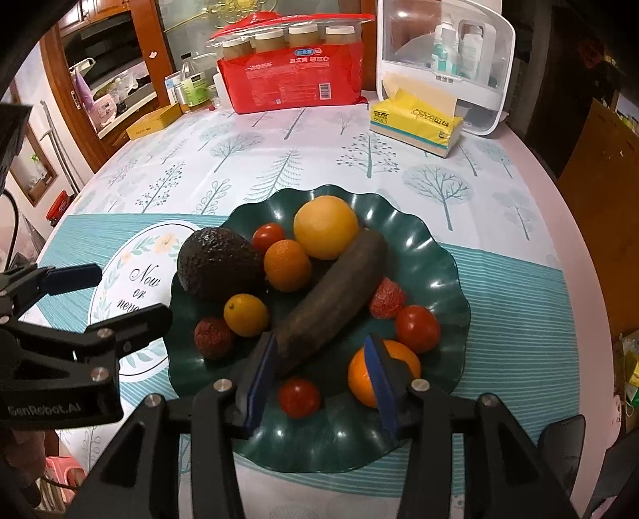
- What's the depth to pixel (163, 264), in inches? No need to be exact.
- Approximately 9in
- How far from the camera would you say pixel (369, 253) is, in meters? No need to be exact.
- Approximately 0.16m
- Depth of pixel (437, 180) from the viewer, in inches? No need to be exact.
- Approximately 11in
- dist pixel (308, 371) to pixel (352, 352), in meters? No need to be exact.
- Approximately 0.03m
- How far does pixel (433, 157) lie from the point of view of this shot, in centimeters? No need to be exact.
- Approximately 30cm
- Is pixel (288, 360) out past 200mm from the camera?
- No
